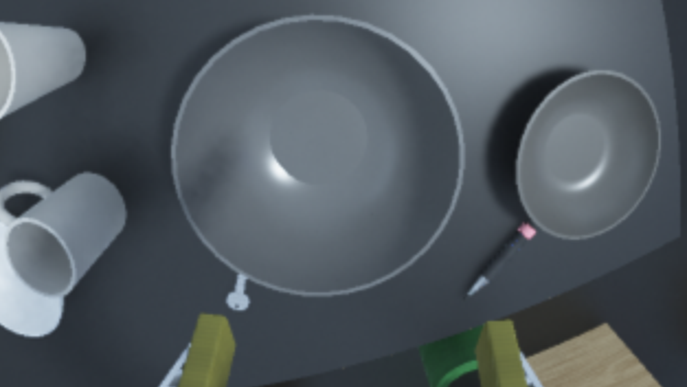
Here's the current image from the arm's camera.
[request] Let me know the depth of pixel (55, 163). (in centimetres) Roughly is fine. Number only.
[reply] 37
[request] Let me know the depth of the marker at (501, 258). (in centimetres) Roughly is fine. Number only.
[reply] 40
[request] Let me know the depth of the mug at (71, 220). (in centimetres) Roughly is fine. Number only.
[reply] 30
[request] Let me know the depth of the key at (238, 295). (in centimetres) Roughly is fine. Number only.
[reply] 41
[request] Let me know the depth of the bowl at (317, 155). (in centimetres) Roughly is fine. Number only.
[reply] 37
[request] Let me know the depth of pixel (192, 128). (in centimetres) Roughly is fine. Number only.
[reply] 30
